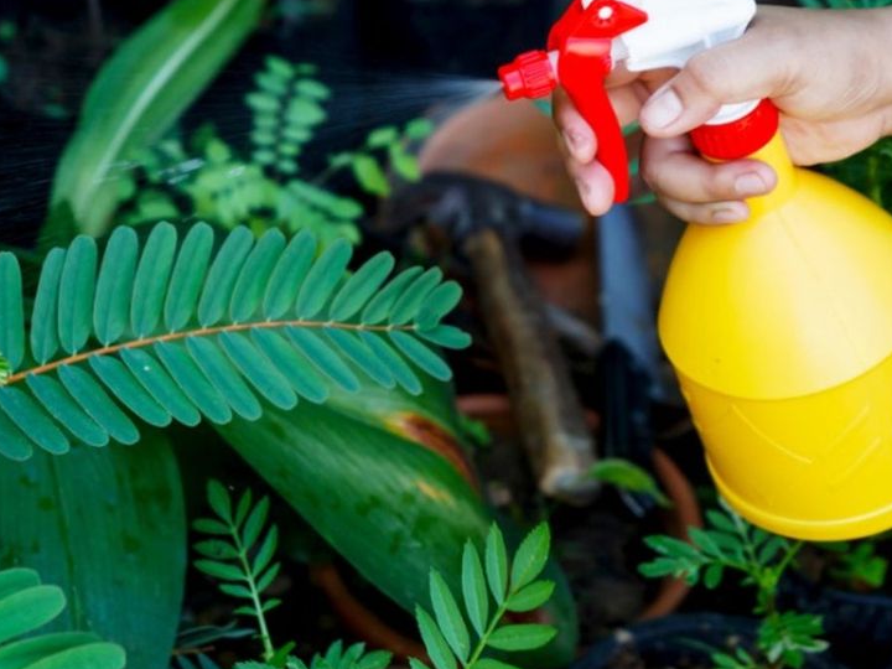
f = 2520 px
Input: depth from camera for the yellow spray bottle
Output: Around 88.2 cm.
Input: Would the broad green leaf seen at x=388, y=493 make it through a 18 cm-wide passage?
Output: Yep.
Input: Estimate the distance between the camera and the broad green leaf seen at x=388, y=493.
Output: Around 103.0 cm.
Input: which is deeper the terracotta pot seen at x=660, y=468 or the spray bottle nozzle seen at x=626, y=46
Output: The terracotta pot.
